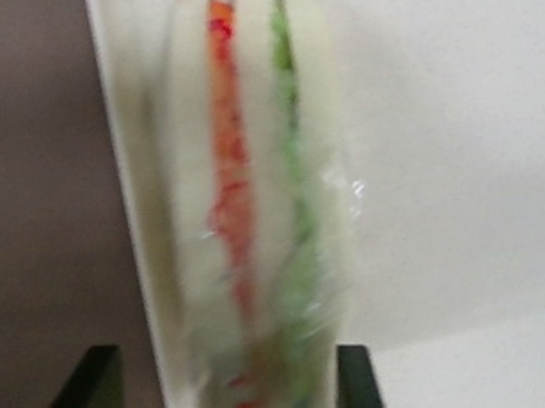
Does the photo show a sandwich? (Y/N)

Y.

Please report the distance between the lens and point (213, 238). Measure in centimeters. Answer in a sentence.

Its depth is about 17.6 centimeters.

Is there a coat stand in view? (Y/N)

N.

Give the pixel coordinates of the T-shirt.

The camera can't see the T-shirt from here.

